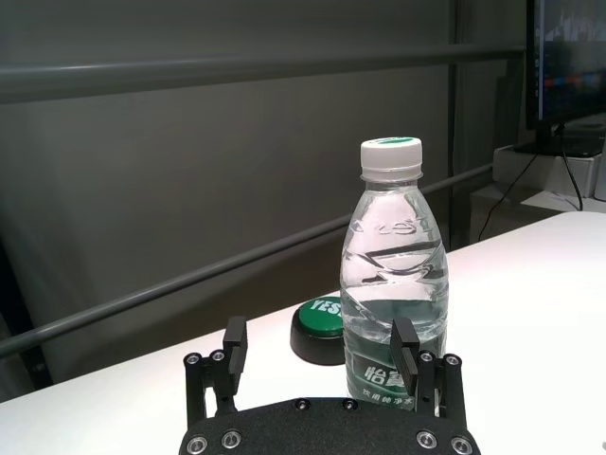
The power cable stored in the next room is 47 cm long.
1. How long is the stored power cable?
47 cm
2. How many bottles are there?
One bottle
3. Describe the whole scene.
A clear plastic bottle with a white cap stands on a white table, with a black-based green button marked YES behind it to the left. The black fingers of a gripper are in the foreground. A grey wall with rails is behind the table, and part of a monitor is visible at the upper right.
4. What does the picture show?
A robot gripper faces a clear plastic bottle and a green-topped button on a white table.
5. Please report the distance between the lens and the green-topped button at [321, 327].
14.5 in.
